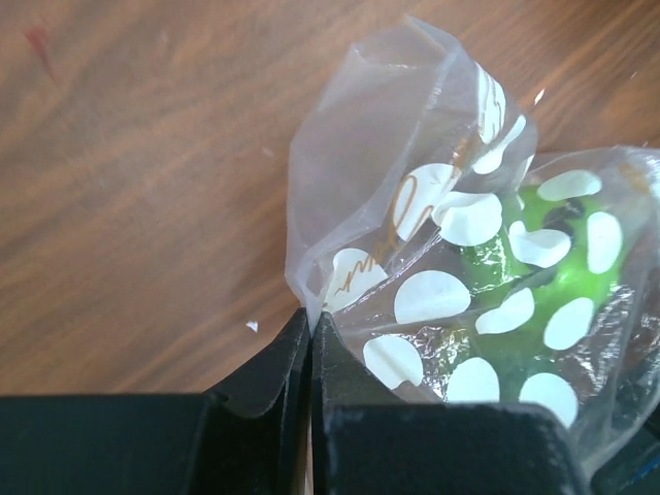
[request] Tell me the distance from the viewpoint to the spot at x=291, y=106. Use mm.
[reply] 230
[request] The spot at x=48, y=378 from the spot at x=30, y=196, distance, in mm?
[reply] 114
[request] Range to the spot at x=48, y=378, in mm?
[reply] 247
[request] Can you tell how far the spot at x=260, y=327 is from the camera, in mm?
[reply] 261
